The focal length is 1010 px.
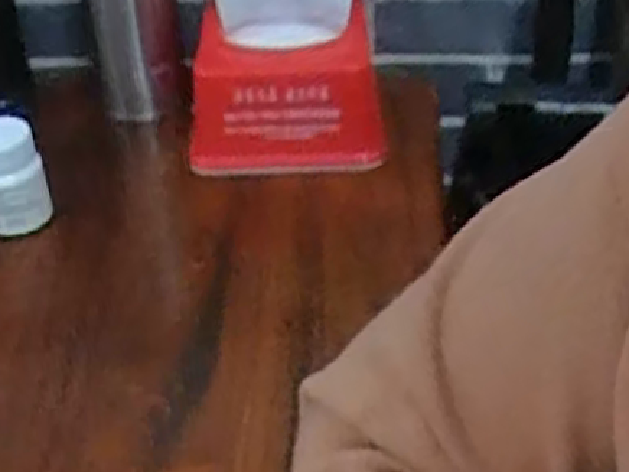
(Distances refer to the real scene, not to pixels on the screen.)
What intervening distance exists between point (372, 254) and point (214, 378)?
5.40 inches

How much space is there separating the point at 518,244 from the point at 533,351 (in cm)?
3.6

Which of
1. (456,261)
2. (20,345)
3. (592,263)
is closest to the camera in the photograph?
(592,263)

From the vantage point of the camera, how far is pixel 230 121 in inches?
25.01

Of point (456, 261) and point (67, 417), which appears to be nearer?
point (456, 261)

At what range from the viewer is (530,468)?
338mm

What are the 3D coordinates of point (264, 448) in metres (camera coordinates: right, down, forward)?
(-0.023, 0.098, 0.467)

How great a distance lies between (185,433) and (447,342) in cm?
18.4

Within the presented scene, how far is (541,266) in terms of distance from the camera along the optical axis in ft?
1.059

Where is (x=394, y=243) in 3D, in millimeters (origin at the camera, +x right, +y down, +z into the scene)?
(48, 4, 604)

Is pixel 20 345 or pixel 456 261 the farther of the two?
pixel 20 345

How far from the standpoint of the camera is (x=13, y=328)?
547mm

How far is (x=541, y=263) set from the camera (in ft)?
1.060

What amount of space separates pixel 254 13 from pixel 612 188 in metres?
0.395

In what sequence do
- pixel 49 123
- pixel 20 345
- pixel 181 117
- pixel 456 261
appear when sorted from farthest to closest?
pixel 49 123, pixel 181 117, pixel 20 345, pixel 456 261

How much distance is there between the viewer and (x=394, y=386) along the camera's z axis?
1.178 feet

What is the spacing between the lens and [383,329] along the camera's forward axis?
38.1 centimetres

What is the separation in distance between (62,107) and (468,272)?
533 mm

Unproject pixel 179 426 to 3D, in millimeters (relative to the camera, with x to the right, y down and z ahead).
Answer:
(-65, 92, 488)

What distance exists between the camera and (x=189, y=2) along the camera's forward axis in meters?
0.752

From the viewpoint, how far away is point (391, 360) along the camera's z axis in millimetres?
365

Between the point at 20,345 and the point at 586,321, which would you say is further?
the point at 20,345
